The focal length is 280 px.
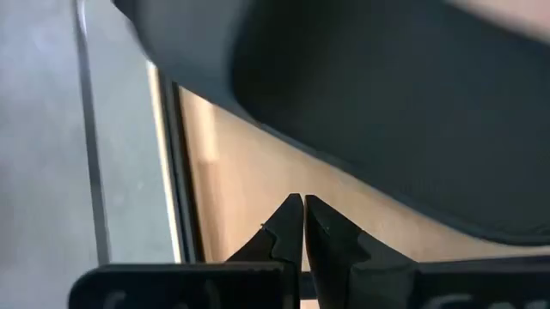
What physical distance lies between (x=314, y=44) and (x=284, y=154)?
6.6 centimetres

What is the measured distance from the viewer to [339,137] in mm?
153

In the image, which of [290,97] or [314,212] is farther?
[290,97]

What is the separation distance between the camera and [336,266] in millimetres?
64

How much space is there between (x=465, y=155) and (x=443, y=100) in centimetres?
2.9

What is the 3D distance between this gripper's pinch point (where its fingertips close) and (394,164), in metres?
0.062

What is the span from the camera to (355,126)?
0.493 ft

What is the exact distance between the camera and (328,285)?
7.1cm

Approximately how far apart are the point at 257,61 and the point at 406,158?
99 mm

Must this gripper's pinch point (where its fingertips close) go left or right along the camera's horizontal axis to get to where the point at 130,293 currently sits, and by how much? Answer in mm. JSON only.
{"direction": "left", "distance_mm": 29}

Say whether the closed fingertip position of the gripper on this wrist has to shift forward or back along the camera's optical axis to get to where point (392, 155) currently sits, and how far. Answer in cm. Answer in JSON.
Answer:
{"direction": "forward", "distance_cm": 3.4}

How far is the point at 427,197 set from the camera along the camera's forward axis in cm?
13.7

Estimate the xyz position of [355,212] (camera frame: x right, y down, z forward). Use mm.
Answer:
(42, 30, 151)

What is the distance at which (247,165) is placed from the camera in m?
0.174

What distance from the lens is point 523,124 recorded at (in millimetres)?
127

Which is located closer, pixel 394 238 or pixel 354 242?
pixel 354 242

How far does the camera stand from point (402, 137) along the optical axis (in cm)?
14.2

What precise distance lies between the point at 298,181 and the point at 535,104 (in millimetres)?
118

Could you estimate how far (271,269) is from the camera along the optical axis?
34 mm

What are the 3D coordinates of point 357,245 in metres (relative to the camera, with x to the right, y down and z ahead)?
(0.019, 0.021, 0.065)

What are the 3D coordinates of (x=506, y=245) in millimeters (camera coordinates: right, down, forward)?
(106, 41, 127)

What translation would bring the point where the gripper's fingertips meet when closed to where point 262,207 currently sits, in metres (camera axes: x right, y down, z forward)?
(-0.019, 0.011, 0.059)

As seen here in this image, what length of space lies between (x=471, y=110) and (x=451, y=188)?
0.039 meters

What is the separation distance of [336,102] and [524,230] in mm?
105

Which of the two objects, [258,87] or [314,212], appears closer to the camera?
[314,212]
